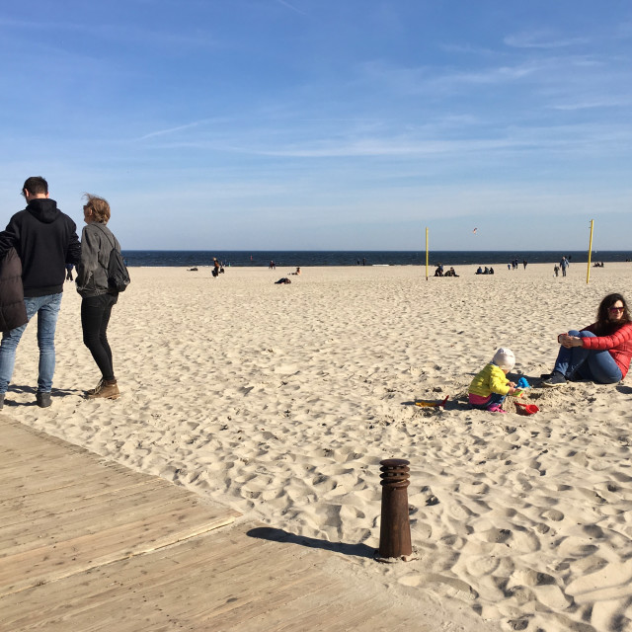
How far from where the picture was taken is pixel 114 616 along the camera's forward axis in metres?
2.79

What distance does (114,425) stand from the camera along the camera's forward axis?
6.15m

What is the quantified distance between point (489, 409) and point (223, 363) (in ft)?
13.9

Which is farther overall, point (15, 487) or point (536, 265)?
point (536, 265)

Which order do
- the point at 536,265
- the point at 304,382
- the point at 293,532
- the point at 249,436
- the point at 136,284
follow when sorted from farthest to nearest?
the point at 536,265
the point at 136,284
the point at 304,382
the point at 249,436
the point at 293,532

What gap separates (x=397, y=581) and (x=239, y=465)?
207 centimetres

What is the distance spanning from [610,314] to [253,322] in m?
8.54

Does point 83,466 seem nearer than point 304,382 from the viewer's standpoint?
Yes

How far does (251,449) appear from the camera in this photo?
17.6 feet

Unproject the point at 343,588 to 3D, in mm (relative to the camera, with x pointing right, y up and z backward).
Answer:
(133, -1328, -3043)

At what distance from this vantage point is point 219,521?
3771mm

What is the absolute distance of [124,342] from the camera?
38.0 feet

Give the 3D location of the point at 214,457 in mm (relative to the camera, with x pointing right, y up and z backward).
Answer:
(-835, -1169, -5145)

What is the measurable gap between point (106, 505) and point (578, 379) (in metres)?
5.62

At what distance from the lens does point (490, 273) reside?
45750 mm

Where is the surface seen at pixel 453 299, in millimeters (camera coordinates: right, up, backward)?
(4533, 536, -20516)

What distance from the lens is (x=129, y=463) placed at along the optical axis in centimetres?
500

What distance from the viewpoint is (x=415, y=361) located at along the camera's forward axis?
29.5 feet

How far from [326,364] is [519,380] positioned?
2.86 m

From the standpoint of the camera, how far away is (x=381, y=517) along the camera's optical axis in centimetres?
333

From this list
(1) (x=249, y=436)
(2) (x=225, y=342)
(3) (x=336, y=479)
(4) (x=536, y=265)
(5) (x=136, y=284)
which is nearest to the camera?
(3) (x=336, y=479)

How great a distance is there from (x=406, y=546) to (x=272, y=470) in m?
1.68

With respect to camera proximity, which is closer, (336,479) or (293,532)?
(293,532)
